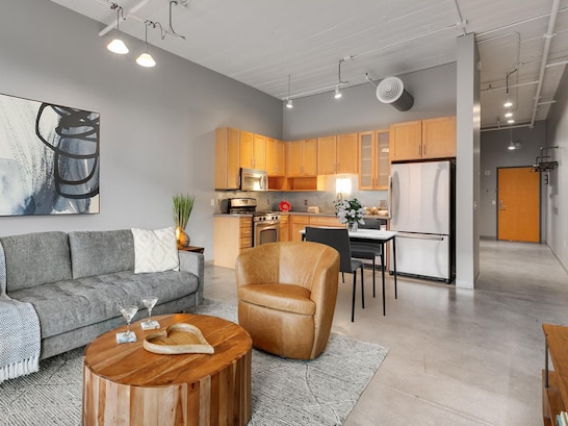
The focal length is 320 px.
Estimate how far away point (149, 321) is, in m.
2.00
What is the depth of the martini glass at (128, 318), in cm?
185.0
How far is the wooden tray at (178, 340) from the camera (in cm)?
177.5
